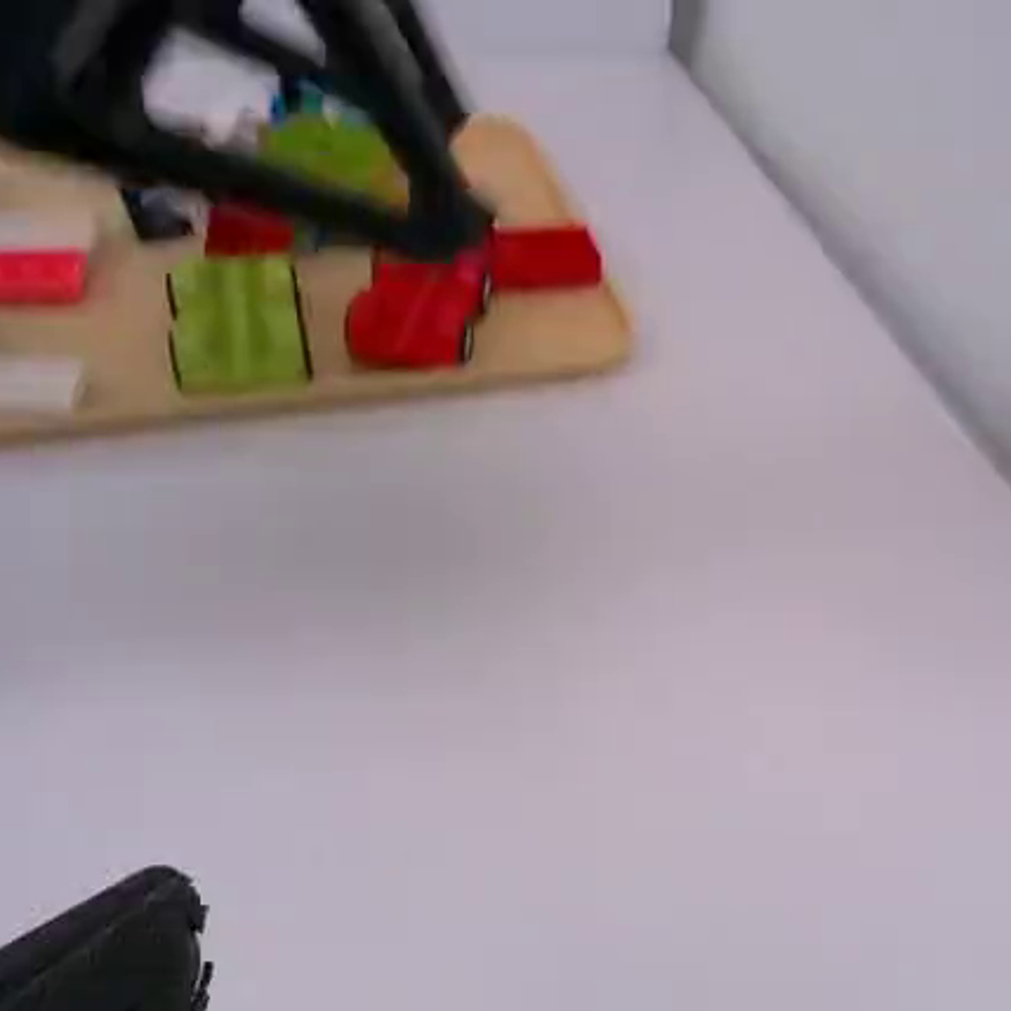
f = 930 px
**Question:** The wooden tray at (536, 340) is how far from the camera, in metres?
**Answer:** around 0.506 m

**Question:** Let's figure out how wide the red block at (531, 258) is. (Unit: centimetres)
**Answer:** around 3.7 cm

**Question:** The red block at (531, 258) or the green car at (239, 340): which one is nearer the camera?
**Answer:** the green car

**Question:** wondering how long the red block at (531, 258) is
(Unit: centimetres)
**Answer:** around 6.2 cm

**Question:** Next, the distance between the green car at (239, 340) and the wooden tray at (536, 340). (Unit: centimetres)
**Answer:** around 15.1 cm

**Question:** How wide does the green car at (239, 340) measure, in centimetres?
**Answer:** around 5.8 cm

